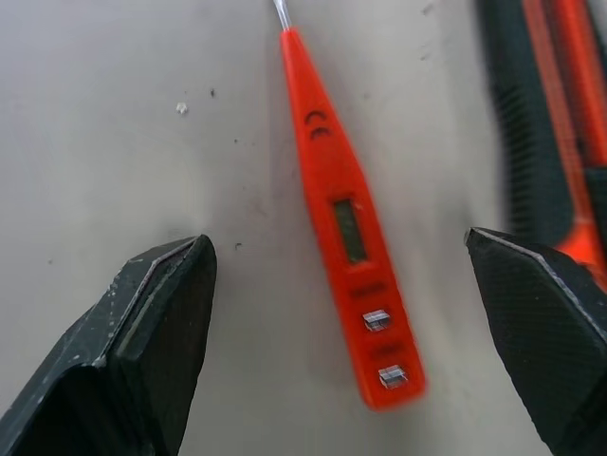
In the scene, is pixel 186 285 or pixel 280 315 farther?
pixel 280 315

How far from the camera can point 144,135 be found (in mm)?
99

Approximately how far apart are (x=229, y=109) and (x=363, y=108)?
3.7 cm

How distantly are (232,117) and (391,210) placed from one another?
50 millimetres

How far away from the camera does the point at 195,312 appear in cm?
7.9

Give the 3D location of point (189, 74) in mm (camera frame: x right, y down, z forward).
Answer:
(-31, -42, 101)

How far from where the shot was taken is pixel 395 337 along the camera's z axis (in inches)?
3.77

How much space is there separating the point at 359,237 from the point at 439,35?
68 millimetres

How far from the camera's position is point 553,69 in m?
0.106

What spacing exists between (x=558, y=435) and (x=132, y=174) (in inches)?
4.21

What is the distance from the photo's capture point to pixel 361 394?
0.321 ft

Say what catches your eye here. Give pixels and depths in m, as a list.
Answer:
- pen (345,228): 0.097 m

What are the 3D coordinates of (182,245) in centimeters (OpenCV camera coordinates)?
(-2.6, 0.4, 8.1)

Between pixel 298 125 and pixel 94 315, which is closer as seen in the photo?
pixel 94 315

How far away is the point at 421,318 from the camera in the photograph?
0.333 feet

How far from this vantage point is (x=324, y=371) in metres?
0.098

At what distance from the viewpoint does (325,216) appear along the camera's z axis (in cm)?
9.7
